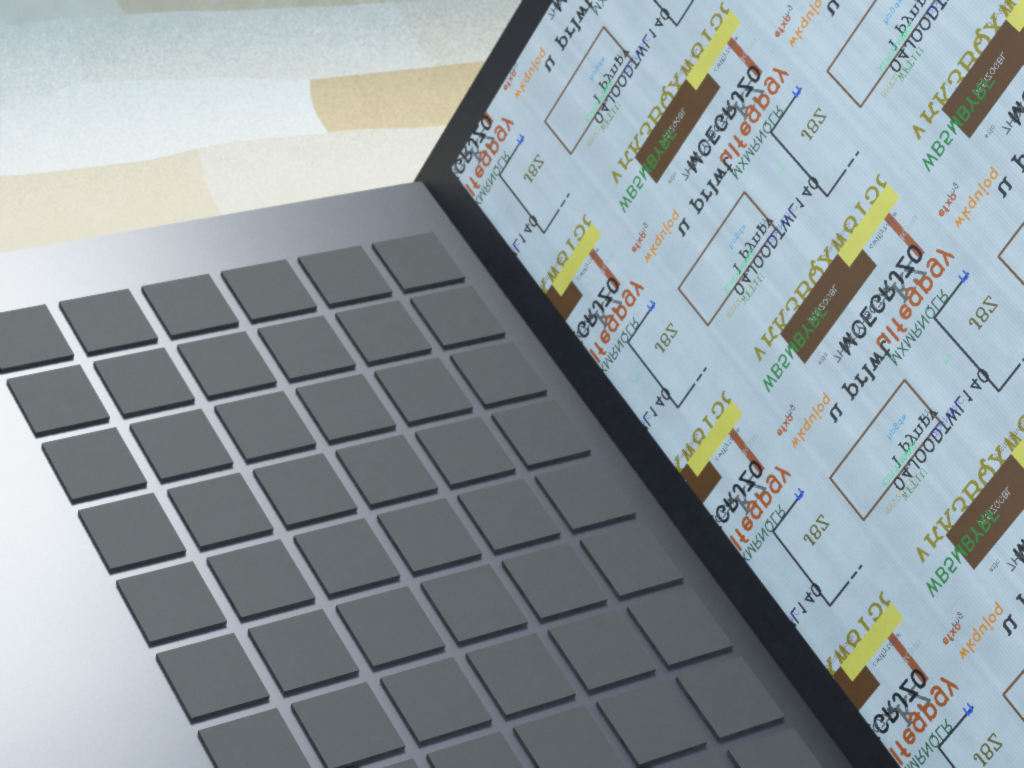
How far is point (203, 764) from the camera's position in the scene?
43.7 centimetres

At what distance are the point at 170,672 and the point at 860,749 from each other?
0.440ft

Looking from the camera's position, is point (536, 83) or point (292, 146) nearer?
point (536, 83)

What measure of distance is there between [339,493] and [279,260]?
7.1 centimetres

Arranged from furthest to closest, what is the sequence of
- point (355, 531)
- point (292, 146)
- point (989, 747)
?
point (292, 146) → point (355, 531) → point (989, 747)

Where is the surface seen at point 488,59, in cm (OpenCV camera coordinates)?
(-0.5, -7.5, 55.9)

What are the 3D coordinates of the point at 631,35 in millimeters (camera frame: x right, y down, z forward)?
(26, -75, 525)

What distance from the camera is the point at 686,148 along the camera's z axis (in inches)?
20.14

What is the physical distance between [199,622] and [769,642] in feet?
0.379

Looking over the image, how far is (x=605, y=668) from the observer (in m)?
0.475

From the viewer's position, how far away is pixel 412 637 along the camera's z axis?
1.539ft

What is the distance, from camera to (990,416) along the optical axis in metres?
0.452

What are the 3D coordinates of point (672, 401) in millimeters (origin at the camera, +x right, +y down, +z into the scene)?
(34, 4, 511)

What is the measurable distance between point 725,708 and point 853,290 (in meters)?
0.086

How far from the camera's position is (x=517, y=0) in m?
0.661

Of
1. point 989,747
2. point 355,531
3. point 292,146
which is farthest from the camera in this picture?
point 292,146

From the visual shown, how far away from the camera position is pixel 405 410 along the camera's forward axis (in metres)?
0.515

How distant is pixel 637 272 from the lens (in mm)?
520

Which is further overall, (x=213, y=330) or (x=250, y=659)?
(x=213, y=330)

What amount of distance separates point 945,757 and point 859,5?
147 mm

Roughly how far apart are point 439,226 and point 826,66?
0.378ft

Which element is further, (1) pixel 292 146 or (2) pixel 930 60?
(1) pixel 292 146

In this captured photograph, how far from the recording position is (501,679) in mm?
467
